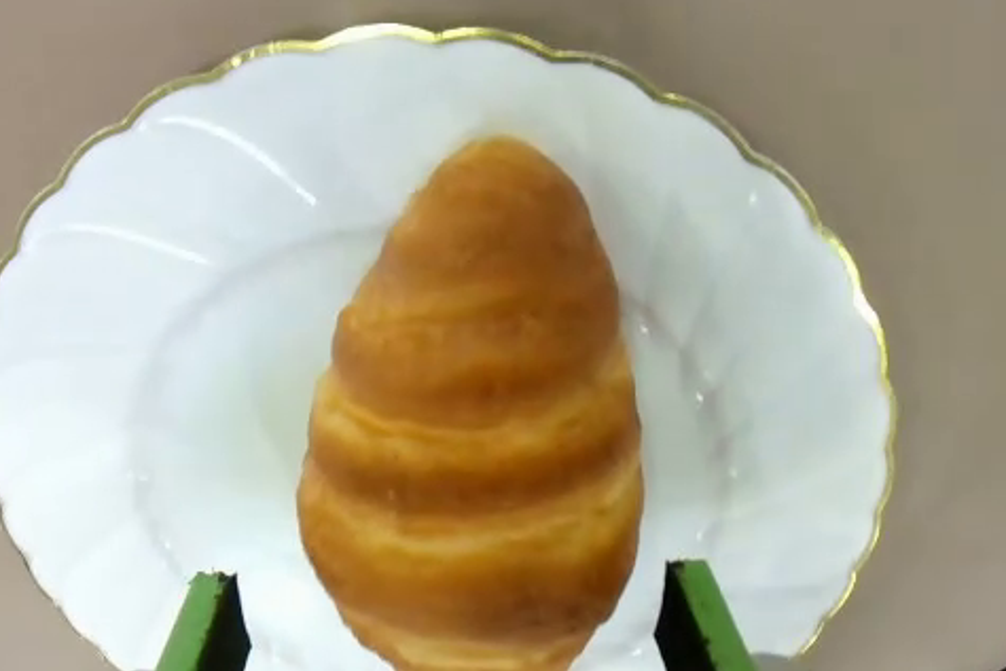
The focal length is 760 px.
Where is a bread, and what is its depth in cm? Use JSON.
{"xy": [473, 426], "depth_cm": 12.2}
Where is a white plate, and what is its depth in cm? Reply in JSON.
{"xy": [119, 405], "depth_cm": 16.7}
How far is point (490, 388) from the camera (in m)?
0.120
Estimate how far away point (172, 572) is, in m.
0.196
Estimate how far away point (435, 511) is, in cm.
12.6
